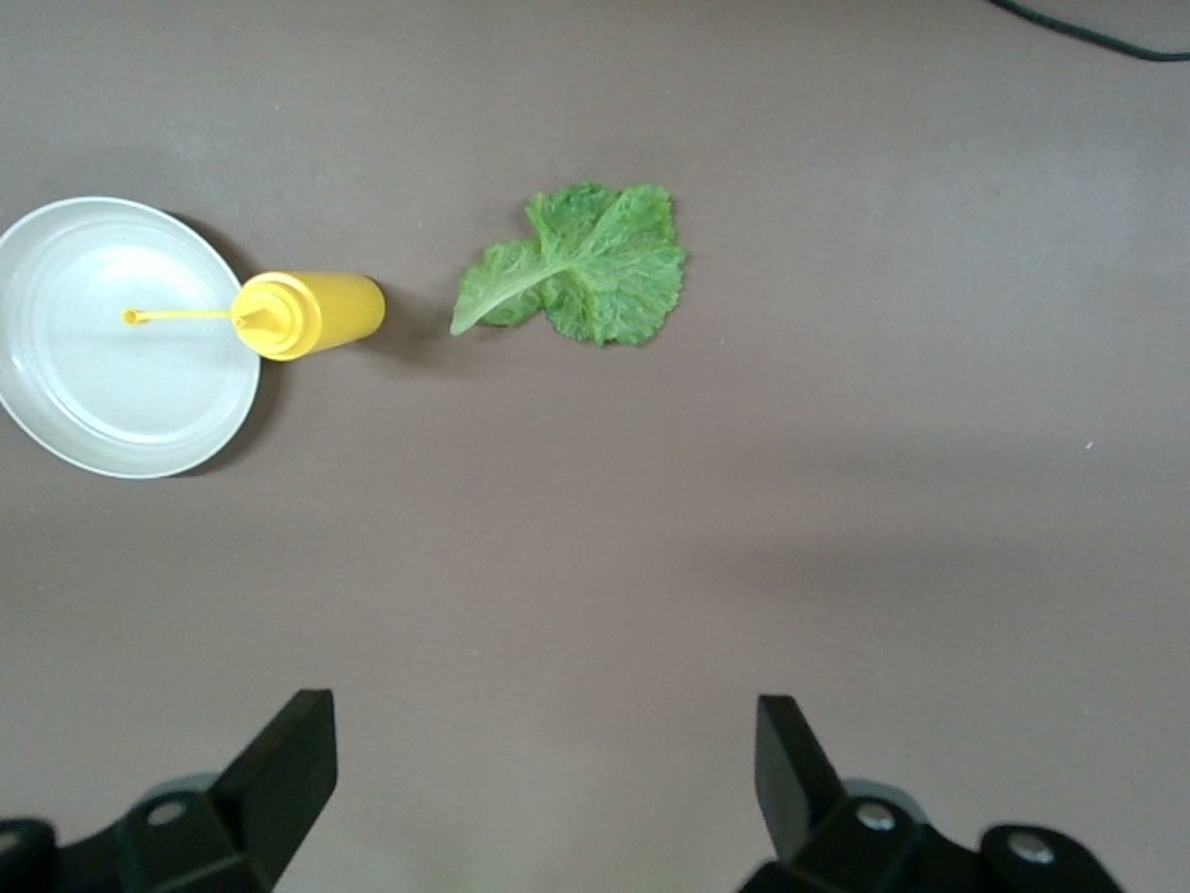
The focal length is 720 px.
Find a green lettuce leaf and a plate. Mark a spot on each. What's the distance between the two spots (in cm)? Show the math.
Green lettuce leaf: at (601, 268), depth ≈ 49.9 cm
Plate: at (131, 400), depth ≈ 53.4 cm
Difference across the image ≈ 36.3 cm
Depth difference = 53.4 - 49.9 = 3.5 cm
Straight-line distance = √(difference across the image² + depth difference²) = √(36.3² + 3.5²) = 36.5 cm
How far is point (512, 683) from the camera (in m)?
0.591
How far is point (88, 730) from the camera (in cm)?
59.9
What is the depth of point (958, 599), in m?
0.576
